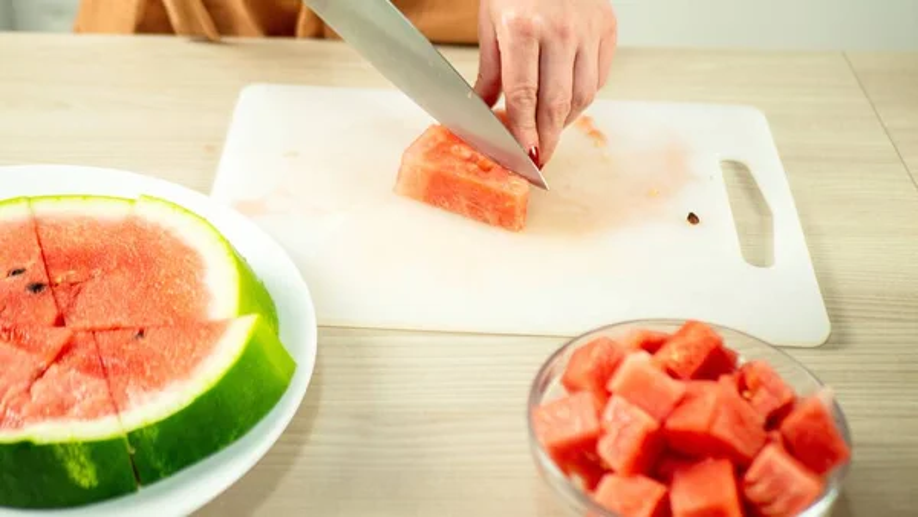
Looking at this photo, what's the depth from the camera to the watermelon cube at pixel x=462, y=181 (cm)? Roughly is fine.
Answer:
Roughly 90 cm from the viewpoint.
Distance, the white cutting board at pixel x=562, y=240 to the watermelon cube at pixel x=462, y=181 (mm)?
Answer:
68 mm
